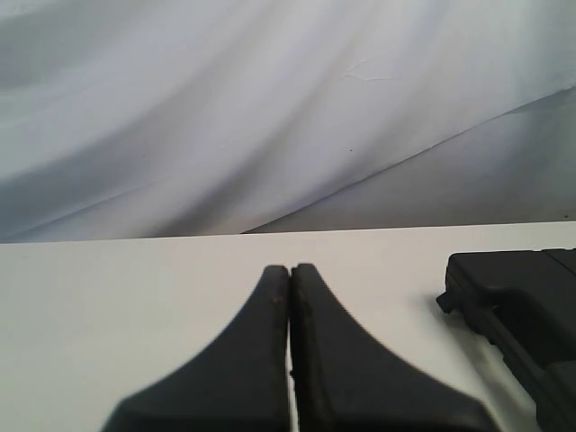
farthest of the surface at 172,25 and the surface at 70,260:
surface at 172,25
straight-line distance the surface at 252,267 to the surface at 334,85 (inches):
18
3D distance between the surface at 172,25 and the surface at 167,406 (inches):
35
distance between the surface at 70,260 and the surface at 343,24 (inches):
26
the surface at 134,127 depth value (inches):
36
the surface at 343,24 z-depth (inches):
35
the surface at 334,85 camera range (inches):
36
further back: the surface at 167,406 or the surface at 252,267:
surface at 252,267
